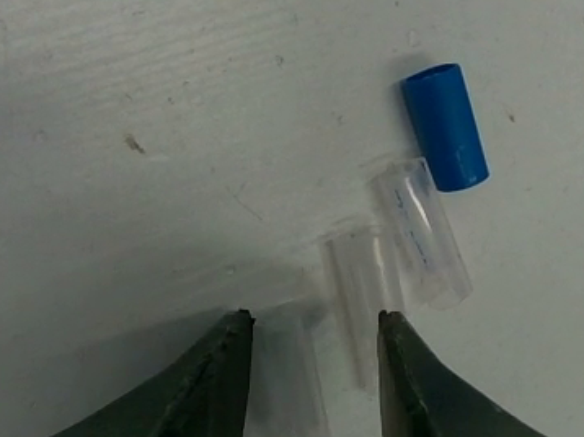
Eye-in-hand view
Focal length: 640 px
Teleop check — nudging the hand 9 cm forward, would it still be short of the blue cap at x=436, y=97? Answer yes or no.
No
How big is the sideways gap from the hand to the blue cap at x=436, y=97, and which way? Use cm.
2.8 cm to the right
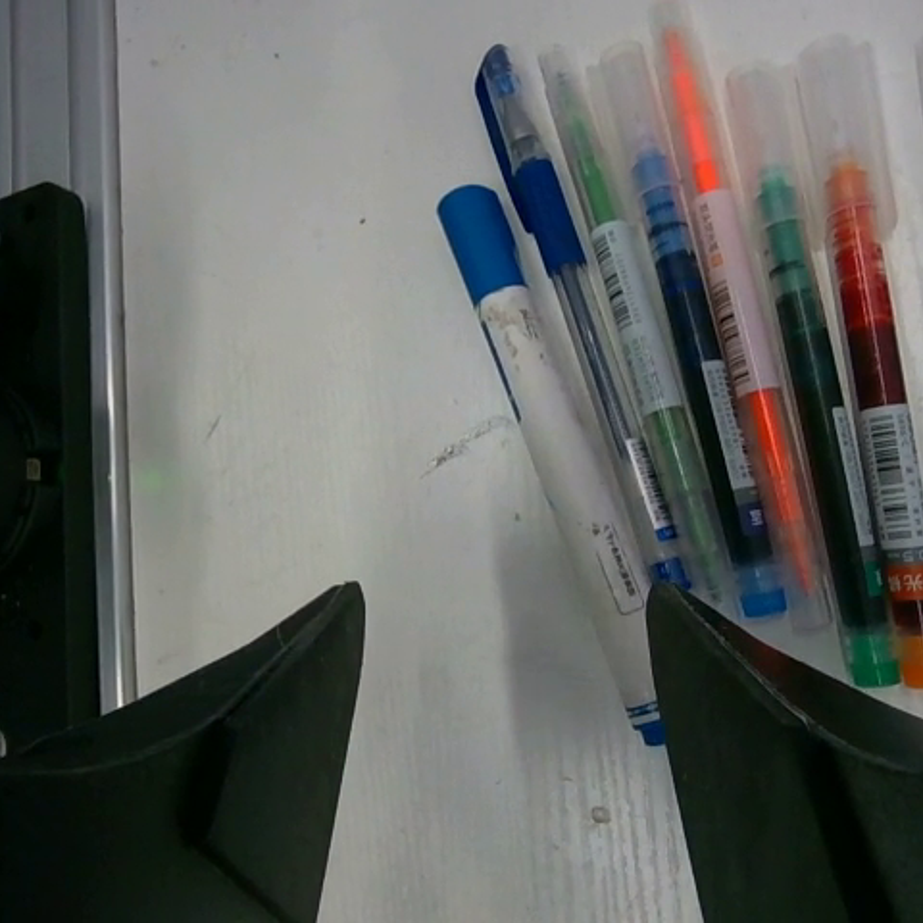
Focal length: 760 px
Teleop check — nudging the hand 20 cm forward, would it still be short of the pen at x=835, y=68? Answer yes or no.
No
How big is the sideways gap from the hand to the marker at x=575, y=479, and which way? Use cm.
1.7 cm to the right
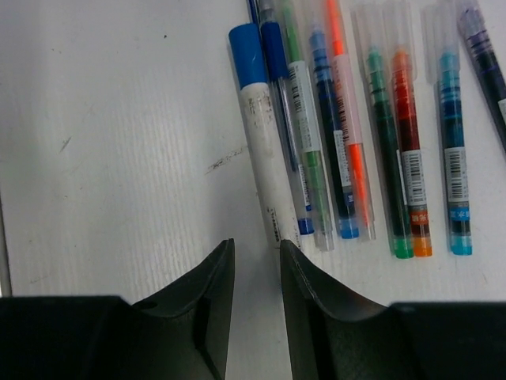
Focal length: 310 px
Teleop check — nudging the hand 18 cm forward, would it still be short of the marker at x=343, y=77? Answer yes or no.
No
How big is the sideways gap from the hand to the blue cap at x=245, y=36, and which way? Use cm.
0.6 cm to the left
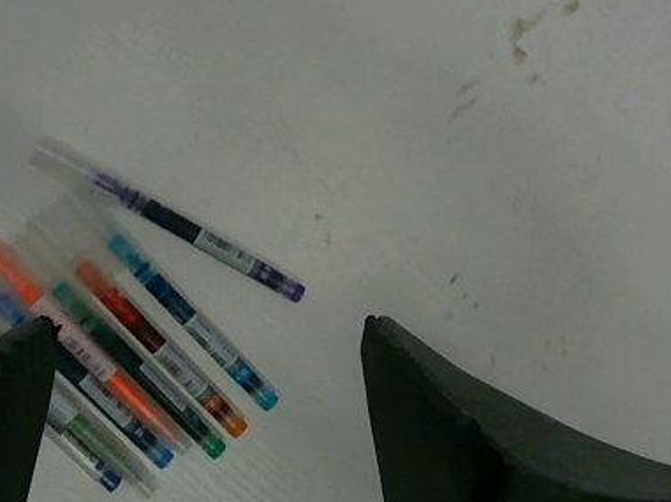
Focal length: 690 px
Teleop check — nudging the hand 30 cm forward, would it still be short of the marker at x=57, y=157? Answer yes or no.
No
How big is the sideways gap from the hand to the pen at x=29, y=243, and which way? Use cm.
9.5 cm to the left
